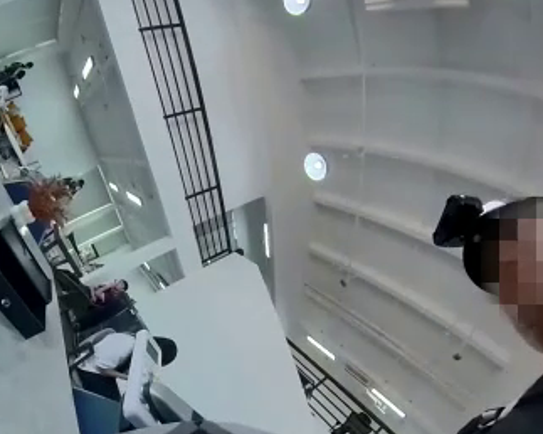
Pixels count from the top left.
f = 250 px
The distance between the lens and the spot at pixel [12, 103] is 138.9in.
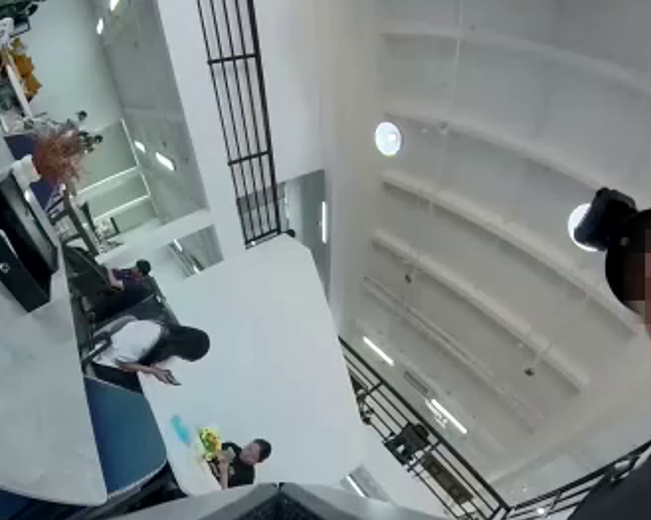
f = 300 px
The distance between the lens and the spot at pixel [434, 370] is 273.4in.
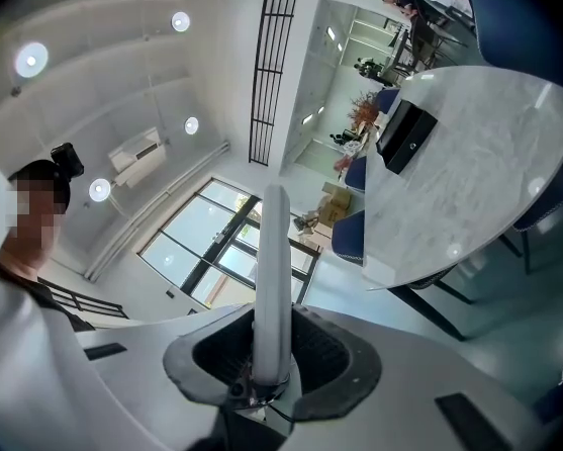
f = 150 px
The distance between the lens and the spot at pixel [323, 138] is 226.8in.
